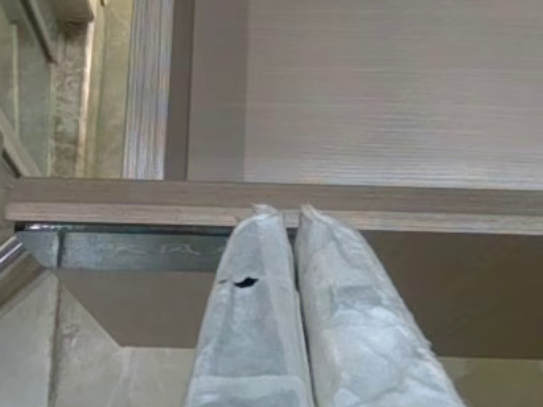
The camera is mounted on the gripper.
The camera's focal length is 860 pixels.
How far does the spot at (15, 93) lie from the point of view of this shot, in cm?
59.8
Pick the nearer of the spot at (377, 144) and the spot at (58, 334).
spot at (377, 144)
How far off is the spot at (144, 164) from whoever took this picture, in cm?
32.8
Need depth of the spot at (31, 220) from the camera. Answer in cm.
24.5
What's the as-the-crow-flies distance from the spot at (467, 235) to the spot at (144, 164), in cm?
12.5
The spot at (28, 341) closer than 30 cm to the lens? (yes/no)
No.
What distance is the spot at (467, 235) from the camera at, in cm?
27.0
